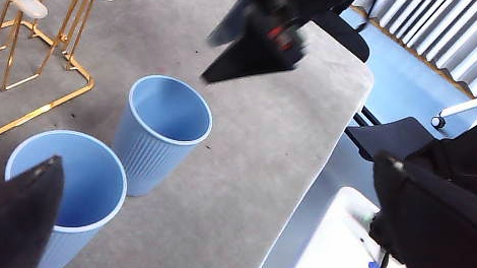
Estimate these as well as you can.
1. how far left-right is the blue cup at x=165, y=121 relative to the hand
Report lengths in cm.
Left 5.6 cm
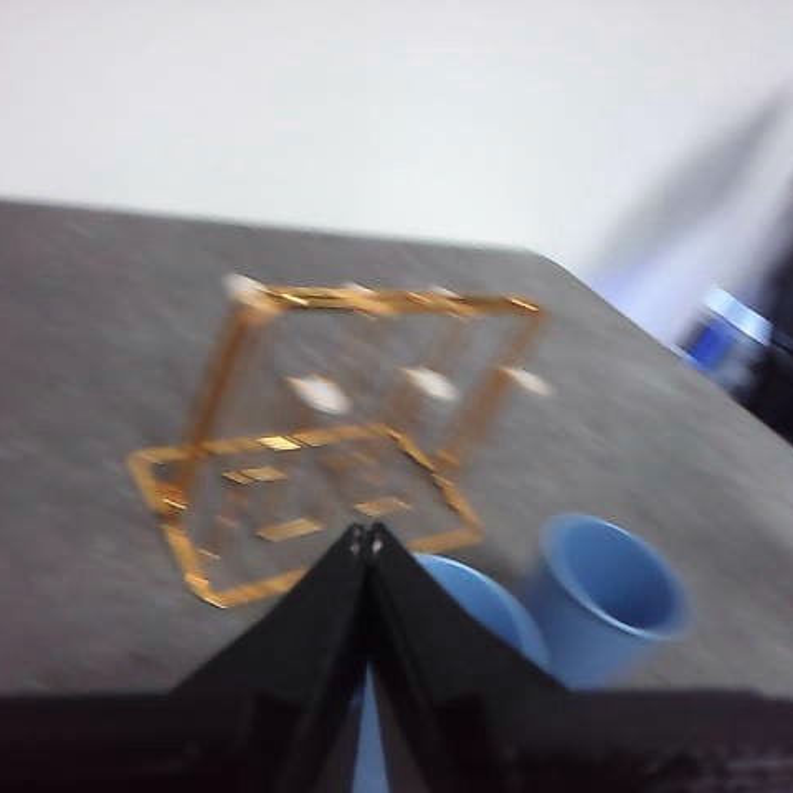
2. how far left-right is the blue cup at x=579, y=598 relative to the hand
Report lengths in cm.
Right 11.1 cm
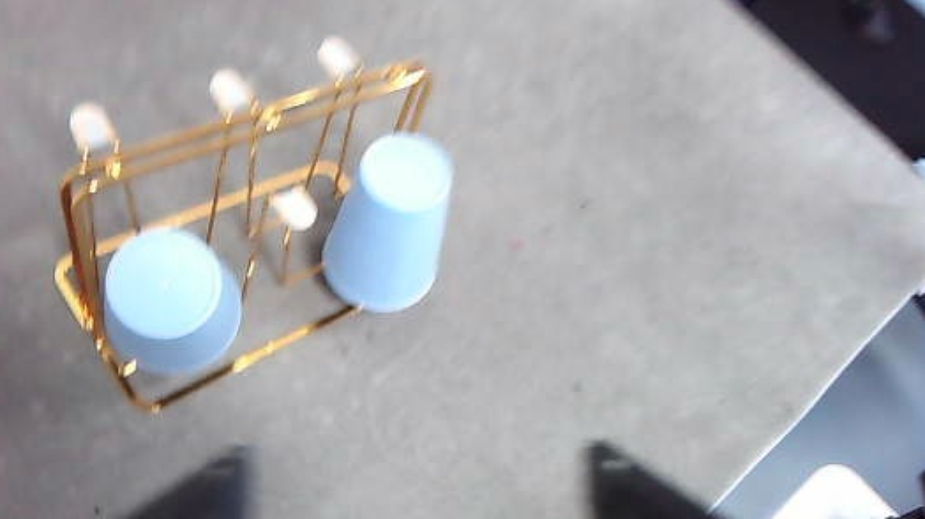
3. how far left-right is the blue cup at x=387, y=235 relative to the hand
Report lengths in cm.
Left 1.9 cm
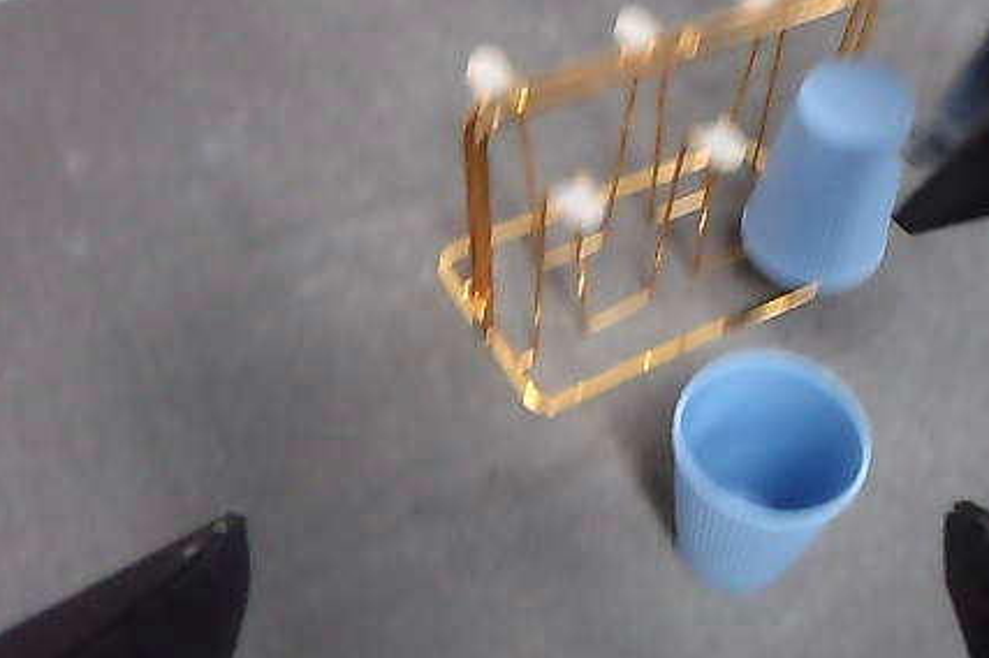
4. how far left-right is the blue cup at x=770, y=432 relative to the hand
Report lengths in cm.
Right 8.1 cm
